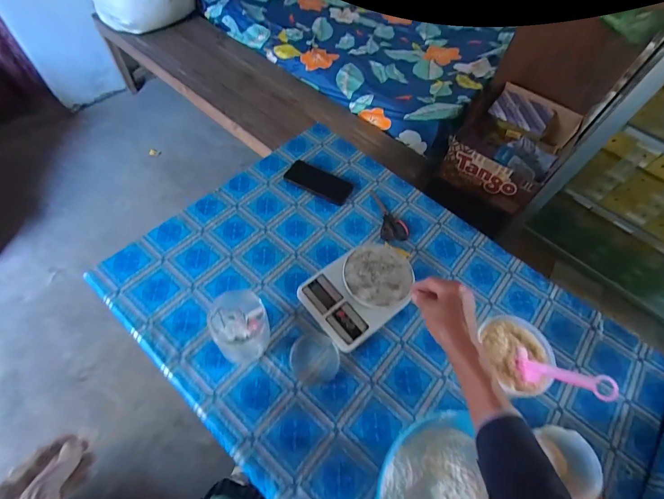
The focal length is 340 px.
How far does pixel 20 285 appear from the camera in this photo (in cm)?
129.7

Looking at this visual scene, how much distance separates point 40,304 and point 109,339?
300 millimetres

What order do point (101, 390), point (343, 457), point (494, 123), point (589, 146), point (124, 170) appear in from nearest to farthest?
point (343, 457)
point (589, 146)
point (101, 390)
point (494, 123)
point (124, 170)

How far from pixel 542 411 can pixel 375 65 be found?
1383 millimetres

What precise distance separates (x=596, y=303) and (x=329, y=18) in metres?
1.721

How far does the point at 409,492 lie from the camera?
1.561 feet

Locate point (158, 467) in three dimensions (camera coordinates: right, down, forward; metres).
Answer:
(-0.574, 0.720, 1.107)

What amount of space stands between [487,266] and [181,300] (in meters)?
0.652

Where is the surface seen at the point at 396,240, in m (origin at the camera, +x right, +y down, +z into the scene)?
(0.148, -0.020, 0.768)

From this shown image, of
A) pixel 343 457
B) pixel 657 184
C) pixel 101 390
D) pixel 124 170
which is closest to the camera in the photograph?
pixel 343 457

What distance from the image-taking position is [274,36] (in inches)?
59.43

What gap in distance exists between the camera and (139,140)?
1.642m

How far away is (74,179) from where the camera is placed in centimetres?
139.6

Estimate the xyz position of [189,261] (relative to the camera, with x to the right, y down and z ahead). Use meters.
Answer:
(-0.298, 0.026, 0.700)

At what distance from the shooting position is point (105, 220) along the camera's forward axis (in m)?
1.425

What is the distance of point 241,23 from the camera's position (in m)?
1.552

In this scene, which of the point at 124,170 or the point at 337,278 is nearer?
the point at 337,278

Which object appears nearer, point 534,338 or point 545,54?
point 534,338

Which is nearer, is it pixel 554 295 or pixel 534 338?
pixel 534 338

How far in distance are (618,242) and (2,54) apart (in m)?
2.692

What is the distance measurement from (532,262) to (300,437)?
1200mm

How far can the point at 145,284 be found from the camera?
66.4cm

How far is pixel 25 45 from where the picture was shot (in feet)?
5.025
